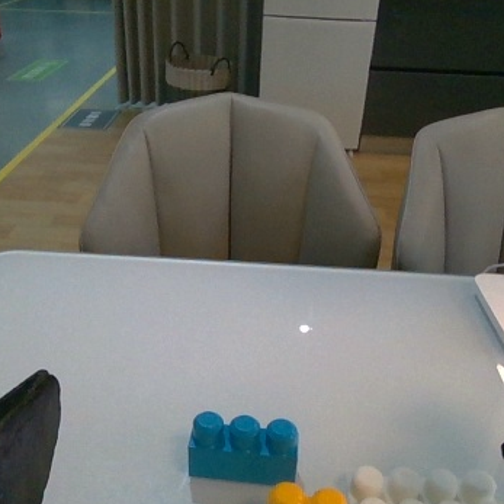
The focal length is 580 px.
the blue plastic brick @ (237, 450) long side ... 94 millimeters
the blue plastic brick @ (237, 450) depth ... 496 millimeters
